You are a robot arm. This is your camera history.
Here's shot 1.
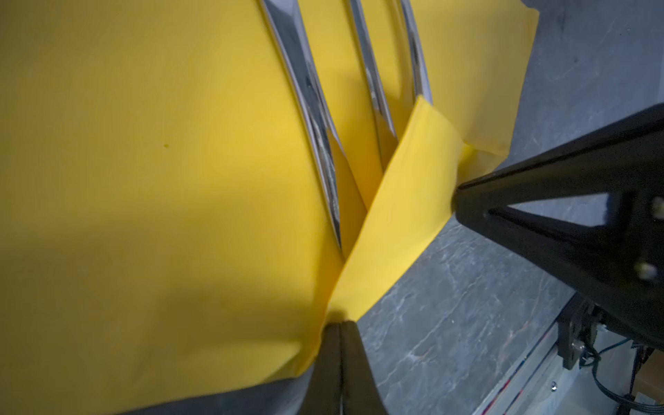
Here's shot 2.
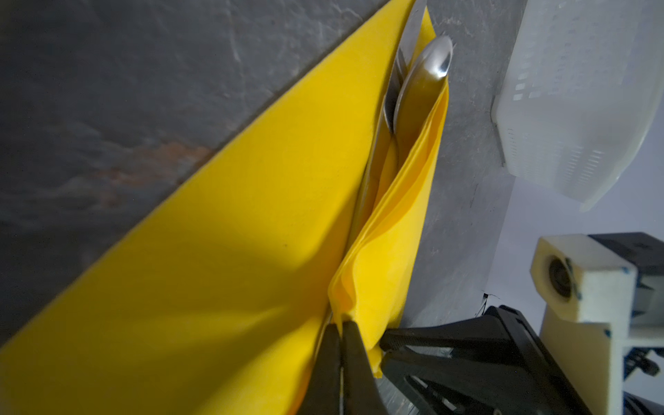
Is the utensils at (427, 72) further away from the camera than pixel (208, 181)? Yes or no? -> Yes
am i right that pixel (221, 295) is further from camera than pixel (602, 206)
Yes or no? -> No
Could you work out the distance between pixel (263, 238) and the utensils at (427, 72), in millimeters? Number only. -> 101
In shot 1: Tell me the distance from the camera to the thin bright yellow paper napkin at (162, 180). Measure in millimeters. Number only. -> 64
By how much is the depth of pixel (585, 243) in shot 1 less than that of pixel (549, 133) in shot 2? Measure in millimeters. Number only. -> 123
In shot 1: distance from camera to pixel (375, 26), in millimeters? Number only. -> 89
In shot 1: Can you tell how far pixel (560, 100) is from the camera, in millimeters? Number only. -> 181
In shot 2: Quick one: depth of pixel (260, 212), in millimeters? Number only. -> 76
